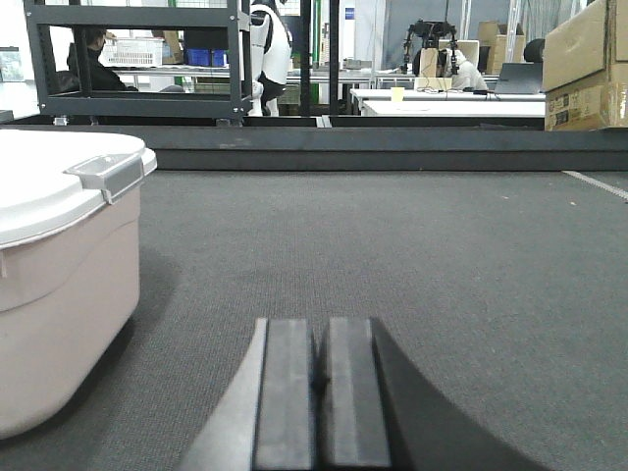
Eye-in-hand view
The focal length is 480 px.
does the camera sit more than 130 cm from pixel (x=276, y=273)
Write 1 for yes and 0 for no.
0

Is it the case that pixel (x=413, y=143) is closer to the camera than pixel (x=587, y=333)? Write 1 for yes and 0 for no.
0

What's the depth of pixel (x=546, y=407) in this frame, in cm? Roughly is fine.
32 cm

Range to pixel (x=14, y=275), in cm? Roughly is fine.
25 cm

